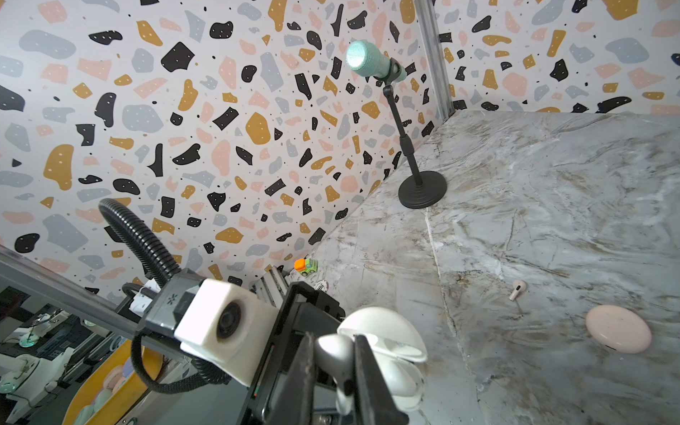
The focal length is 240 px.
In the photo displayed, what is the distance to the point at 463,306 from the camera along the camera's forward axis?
392 mm

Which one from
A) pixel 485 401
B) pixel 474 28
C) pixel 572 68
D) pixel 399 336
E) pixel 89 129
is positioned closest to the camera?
pixel 399 336

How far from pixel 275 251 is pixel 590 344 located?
61.7cm

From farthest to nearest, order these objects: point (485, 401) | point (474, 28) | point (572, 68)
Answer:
point (474, 28)
point (572, 68)
point (485, 401)

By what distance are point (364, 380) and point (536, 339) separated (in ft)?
1.236

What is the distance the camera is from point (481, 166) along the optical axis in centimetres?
57.1

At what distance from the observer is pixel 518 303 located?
1.183 ft

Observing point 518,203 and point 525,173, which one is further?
point 525,173

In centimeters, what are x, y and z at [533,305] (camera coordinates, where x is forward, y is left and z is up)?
(35.0, -27.5, -12.4)

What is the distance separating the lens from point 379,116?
715mm

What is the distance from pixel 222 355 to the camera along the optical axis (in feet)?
0.421

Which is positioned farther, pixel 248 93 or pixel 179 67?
pixel 248 93

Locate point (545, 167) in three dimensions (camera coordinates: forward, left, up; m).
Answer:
(0.490, -0.409, 0.085)

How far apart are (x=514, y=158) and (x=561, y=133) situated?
0.327 feet

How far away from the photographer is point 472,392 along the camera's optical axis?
0.320 meters

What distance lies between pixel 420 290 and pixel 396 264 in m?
0.074

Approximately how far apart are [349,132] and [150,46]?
45.7 cm

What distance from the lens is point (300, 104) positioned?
59.5cm

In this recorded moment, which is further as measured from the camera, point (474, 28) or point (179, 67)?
point (474, 28)

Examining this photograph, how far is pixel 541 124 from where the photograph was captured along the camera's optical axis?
57.0 cm

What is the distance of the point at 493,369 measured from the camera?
0.324 meters

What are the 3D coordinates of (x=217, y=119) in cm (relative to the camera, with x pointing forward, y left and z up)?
(51.8, 26.8, 19.1)

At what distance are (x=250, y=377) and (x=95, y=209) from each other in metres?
0.516
